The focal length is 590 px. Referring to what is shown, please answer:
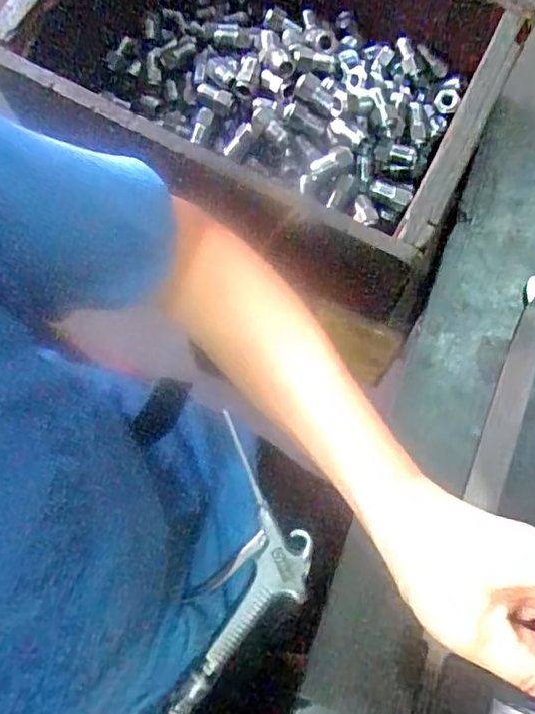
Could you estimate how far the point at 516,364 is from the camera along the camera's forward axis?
1.462ft

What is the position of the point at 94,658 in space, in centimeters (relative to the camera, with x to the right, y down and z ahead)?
(-8.9, 15.6, 32.6)

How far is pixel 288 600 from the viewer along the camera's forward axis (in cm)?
50.4

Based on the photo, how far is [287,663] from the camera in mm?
493

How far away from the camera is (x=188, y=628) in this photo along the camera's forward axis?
0.498m

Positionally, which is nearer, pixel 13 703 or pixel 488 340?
pixel 13 703

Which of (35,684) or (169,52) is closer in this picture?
(35,684)

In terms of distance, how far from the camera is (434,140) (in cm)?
46.0

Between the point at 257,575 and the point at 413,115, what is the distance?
39.7 cm

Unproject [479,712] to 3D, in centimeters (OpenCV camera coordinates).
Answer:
(12.8, 21.2, 36.6)

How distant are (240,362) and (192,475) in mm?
215

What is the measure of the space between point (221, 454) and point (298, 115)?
0.288 m

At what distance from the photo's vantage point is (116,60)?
20.41 inches

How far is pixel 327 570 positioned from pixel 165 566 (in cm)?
15.3

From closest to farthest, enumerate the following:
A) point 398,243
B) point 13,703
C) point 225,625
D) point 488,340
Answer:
point 13,703
point 398,243
point 488,340
point 225,625

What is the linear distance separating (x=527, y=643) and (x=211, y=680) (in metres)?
0.327

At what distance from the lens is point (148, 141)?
41.1cm

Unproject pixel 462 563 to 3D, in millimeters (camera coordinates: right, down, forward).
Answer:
(79, 83, 244)

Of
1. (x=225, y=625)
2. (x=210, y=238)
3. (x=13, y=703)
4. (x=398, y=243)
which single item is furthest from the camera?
(x=225, y=625)

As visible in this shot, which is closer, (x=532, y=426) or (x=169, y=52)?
(x=532, y=426)

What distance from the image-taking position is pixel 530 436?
1.424 feet

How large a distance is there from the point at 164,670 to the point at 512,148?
20.62 inches

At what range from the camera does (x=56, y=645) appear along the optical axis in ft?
0.954
